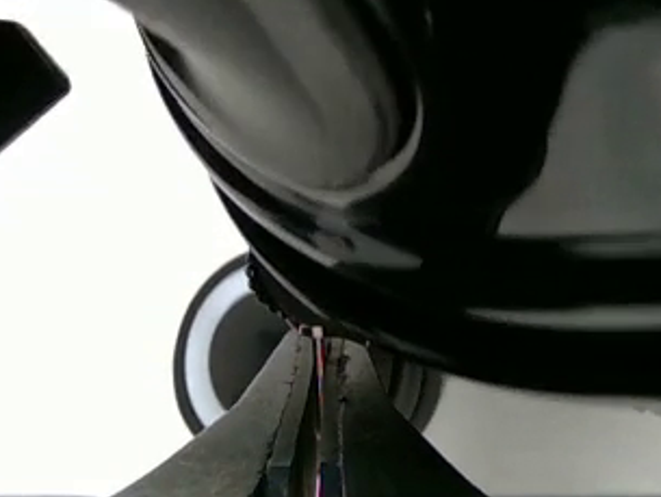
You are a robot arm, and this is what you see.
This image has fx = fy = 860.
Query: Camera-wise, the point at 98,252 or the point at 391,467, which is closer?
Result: The point at 391,467.
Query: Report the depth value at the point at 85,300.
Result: About 296 mm.
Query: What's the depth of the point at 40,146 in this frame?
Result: About 334 mm.
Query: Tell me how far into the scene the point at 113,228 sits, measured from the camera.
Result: About 302 mm.
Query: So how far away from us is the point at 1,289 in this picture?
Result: About 317 mm.
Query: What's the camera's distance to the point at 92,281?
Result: About 298 mm.
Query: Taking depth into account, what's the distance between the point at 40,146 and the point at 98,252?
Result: About 61 mm.
